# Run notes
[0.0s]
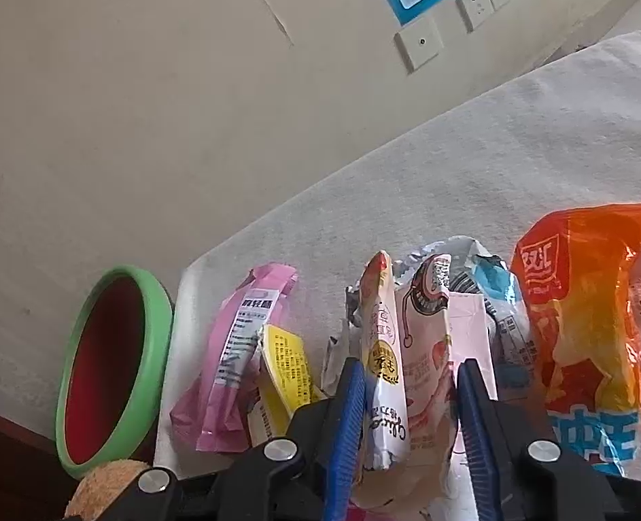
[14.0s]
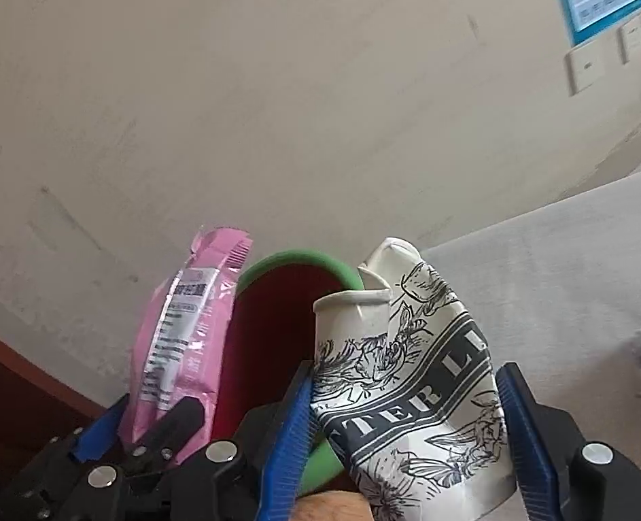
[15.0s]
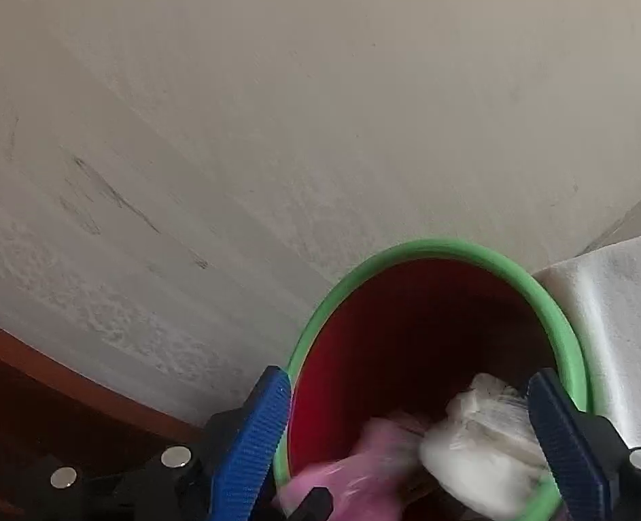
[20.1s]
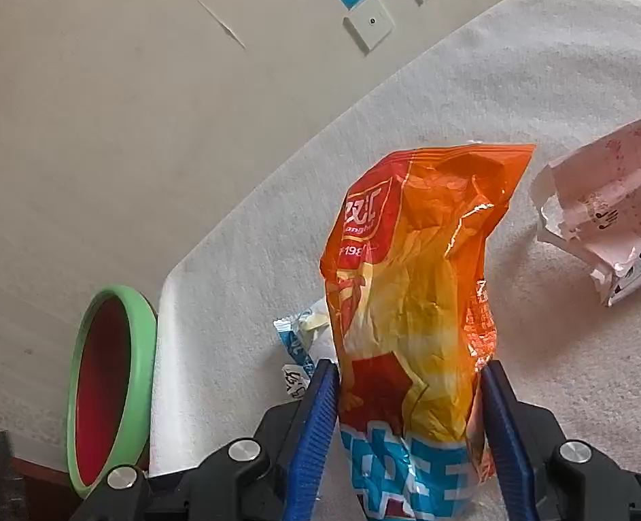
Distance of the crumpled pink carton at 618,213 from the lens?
I'd estimate 14.8 cm.

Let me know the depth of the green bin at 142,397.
About 33.8 cm.

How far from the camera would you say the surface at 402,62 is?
I'd estimate 77.4 cm.

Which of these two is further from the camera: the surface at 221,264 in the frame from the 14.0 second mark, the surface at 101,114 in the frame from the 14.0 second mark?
The surface at 101,114 in the frame from the 14.0 second mark, I'd say.

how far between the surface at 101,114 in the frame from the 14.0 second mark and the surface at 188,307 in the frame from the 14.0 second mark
Looks like 32.3 cm.

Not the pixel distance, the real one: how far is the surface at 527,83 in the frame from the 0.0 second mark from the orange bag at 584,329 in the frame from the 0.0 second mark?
My estimate is 28.2 cm.

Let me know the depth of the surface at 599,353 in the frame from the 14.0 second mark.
23.7 cm or so.

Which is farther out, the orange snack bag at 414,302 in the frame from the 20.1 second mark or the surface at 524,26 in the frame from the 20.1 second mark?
That would be the surface at 524,26 in the frame from the 20.1 second mark.

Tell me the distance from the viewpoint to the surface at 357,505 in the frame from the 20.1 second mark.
Around 19.7 cm.

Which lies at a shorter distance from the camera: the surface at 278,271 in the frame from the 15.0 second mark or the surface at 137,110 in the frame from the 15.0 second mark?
The surface at 137,110 in the frame from the 15.0 second mark sits closer.

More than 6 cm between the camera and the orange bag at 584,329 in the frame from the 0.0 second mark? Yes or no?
Yes.

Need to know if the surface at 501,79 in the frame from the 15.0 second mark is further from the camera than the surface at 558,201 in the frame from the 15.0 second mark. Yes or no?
No.

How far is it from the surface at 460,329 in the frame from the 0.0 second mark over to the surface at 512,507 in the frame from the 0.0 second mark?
I'd say 7.1 cm.

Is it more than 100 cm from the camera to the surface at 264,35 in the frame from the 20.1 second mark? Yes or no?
No.

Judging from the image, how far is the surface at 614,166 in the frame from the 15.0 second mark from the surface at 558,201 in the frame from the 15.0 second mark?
I'd say 11.5 cm.

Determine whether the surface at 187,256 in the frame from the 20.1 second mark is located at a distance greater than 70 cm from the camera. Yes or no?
No.

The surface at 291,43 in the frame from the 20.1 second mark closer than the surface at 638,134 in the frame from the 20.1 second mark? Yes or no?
No.

